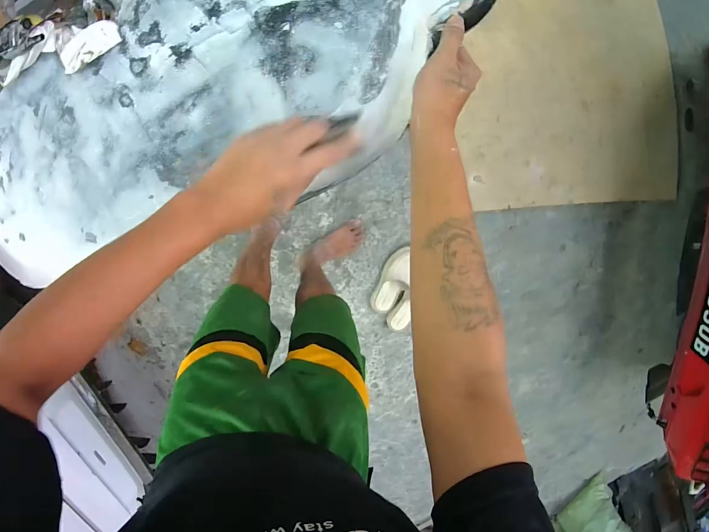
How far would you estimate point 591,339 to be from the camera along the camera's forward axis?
5.066 feet

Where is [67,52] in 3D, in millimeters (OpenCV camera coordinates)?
(-336, -280, 298)

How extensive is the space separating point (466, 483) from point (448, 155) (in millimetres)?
276

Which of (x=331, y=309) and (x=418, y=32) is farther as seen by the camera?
(x=331, y=309)

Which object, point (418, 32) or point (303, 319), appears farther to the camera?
point (303, 319)

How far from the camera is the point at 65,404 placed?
3.334 ft

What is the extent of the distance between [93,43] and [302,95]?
0.884 feet

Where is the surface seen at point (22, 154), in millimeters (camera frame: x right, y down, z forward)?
(-472, -178, 358)

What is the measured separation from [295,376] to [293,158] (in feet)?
1.318

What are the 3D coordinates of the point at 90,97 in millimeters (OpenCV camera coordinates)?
(-317, -221, 339)

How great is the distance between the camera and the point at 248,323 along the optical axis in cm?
70.7

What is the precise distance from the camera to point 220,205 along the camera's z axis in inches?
11.59

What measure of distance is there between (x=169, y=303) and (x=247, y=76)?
1214 mm

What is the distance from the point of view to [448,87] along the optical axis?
0.329 meters

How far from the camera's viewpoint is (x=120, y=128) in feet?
1.190

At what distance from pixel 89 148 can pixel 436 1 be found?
0.459m

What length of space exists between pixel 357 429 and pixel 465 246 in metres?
0.355

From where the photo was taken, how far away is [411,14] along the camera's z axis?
13.17 inches

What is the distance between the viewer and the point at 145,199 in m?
0.401

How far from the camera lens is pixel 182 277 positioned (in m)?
1.302

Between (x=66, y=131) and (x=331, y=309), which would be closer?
(x=66, y=131)
